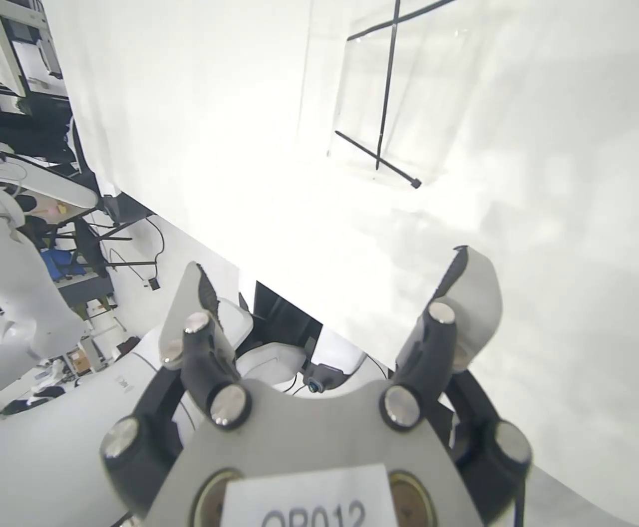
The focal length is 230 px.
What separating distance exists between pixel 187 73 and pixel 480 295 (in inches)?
14.77

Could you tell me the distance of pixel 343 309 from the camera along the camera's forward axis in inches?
9.56

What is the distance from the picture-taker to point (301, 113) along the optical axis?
0.673 feet

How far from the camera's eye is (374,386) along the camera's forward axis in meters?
0.062

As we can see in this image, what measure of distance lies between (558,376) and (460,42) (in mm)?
226

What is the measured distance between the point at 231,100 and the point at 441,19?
0.214m

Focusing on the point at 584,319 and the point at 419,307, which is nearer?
the point at 584,319

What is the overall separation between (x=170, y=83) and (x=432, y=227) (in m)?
0.371

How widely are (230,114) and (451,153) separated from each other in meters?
0.240

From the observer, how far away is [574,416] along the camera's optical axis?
154 millimetres

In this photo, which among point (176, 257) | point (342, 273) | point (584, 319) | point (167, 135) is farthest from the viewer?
point (176, 257)

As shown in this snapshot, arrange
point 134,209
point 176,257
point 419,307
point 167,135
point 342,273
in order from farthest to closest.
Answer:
1. point 176,257
2. point 134,209
3. point 167,135
4. point 342,273
5. point 419,307

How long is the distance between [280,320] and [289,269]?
0.611 meters

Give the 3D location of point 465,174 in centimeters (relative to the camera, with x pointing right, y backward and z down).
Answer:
(8.9, -15.0, -5.0)

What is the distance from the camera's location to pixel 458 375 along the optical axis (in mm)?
82

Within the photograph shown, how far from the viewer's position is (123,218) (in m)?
1.339

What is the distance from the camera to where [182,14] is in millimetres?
242

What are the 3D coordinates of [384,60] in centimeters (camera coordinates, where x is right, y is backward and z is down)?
(3.5, -15.7, -13.2)

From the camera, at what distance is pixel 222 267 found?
4.573 feet

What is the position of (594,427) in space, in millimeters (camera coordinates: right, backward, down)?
(177, -149, 122)

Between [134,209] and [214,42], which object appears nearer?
[214,42]

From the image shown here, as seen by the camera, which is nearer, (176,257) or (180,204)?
(180,204)

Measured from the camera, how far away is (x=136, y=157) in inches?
16.01
